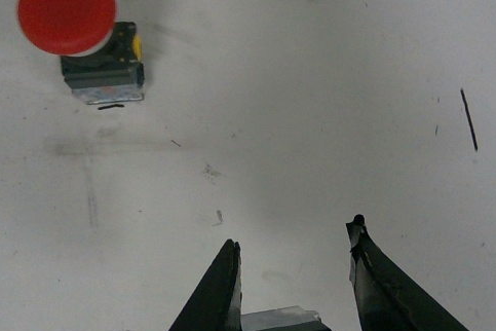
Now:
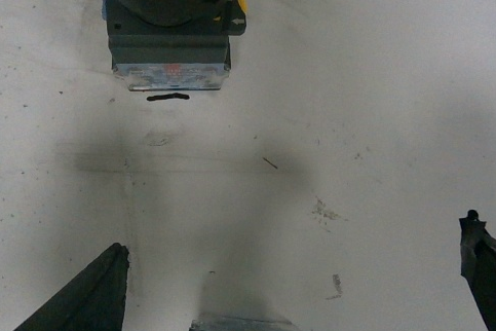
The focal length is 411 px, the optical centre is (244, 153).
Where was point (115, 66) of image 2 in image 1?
[72, 91]
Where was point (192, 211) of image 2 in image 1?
[127, 175]
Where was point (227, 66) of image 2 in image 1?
[139, 85]
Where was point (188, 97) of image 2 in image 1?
[123, 105]
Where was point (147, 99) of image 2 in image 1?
[98, 108]
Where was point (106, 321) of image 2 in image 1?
on the gripper
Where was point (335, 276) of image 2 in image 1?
[218, 211]
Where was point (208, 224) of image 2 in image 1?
[137, 183]
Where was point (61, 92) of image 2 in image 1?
[45, 108]
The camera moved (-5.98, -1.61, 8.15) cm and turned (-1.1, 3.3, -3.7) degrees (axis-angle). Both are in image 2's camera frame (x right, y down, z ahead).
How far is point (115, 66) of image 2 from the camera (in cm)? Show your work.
In image 1: (72, 91)
Lens distortion: small
With the camera's turn undone = (72, 91) rotated by (1.1, -3.3, 3.7) degrees = (48, 69)
Parallax in x = 48 - 115 = -67 px
Pixels from centre = 48 - 244 = -196 px
Depth = (focal length · move right - pixels from centre · move ahead) / parallax = (411 · (-5.98) - (-196) · 8.15) / (-67) = (-2457.78 - (-1597.4)) / (-67) = -860.38 / (-67) = 12.8 cm
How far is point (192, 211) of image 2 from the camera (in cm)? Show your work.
In image 1: (127, 175)
Lens distortion: small
With the camera's turn undone = (127, 175) rotated by (1.1, -3.3, 3.7) degrees = (100, 159)
Parallax in x = 100 - 192 = -92 px
Pixels from centre = 100 - 244 = -144 px
Depth = (focal length · move right - pixels from centre · move ahead) / parallax = (411 · (-5.98) - (-144) · 8.15) / (-92) = (-2457.78 - (-1173.6)) / (-92) = -1284.18 / (-92) = 14.0 cm
